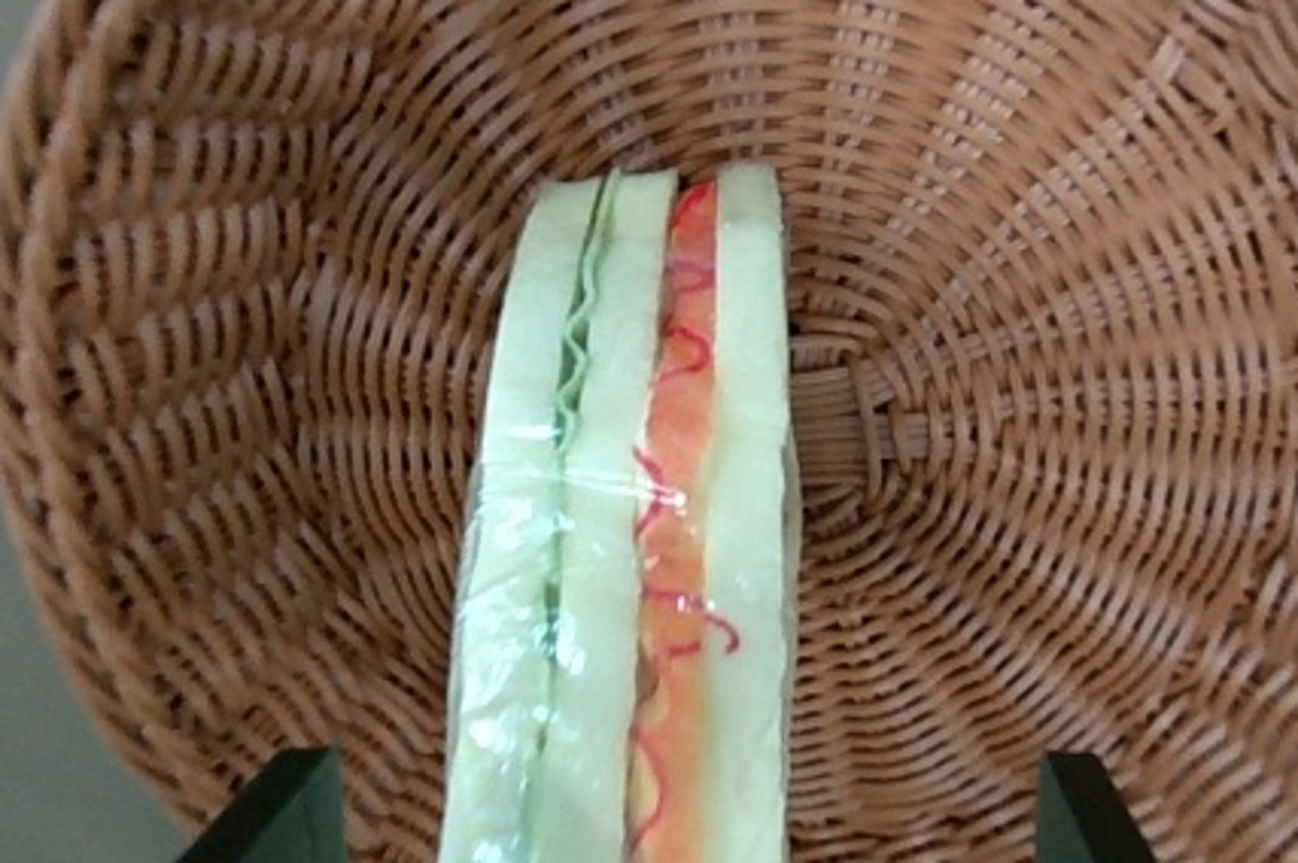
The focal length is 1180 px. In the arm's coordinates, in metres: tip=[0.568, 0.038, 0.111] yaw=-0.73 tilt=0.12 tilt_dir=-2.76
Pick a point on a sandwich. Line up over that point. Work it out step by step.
Sandwich: pixel (621, 651)
Where the gripper would land: (704, 742)
Offset right in the picture ≈ -0.013 m
Offset up in the picture ≈ 0.011 m
Picture right, in the arm's axes = (cos(yaw), sin(yaw)) = (cos(-0.73), sin(-0.73)) = (0.745, -0.667)
Picture up, in the arm's axes = (-sin(yaw), cos(yaw)) = (0.667, 0.745)
Move = offset right × picture right + offset up × picture up = -0.013 × (0.745, -0.667) + 0.011 × (0.667, 0.745) = (-0.002, 0.017) m
Target = tip + move = (0.568, 0.038) + (-0.002, 0.017) = (0.566, 0.055) m
Length of the move = √((-0.002)² + 0.017²) = 0.017 m
Lined up before moving (within 0.02 m)? 0.017 < 0.02, so yes
